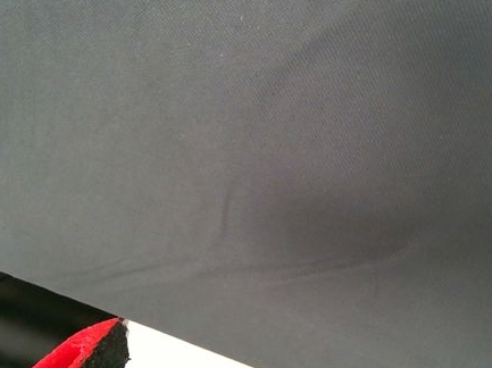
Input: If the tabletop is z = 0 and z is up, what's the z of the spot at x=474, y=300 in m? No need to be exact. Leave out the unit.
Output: 0.00
